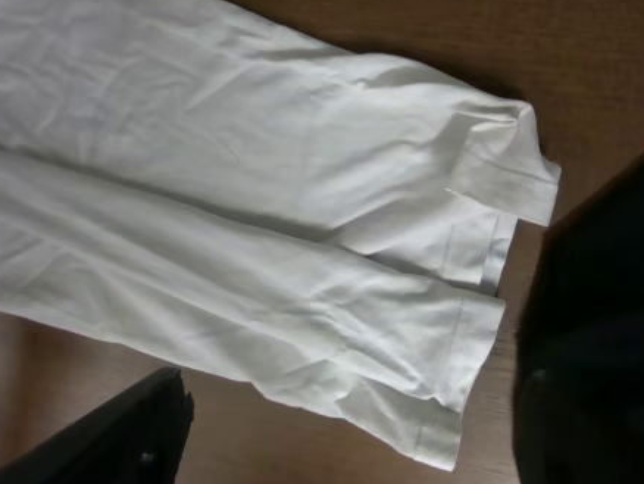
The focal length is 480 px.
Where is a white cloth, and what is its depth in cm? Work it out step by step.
Pixel: (159, 164)
Edge pixels: (129, 346), (243, 11)
Size in pixels = sqrt((243 - 129)**2 + (346 - 11)**2) = 354 px
Actual size ~ 24.9 cm
Distance from the camera = focal length * actual size / size in pixels = 480 * 24.9 / 354 = 33.8 cm
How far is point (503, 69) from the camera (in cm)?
28.5
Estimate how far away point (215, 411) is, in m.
0.351
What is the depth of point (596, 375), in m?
0.284
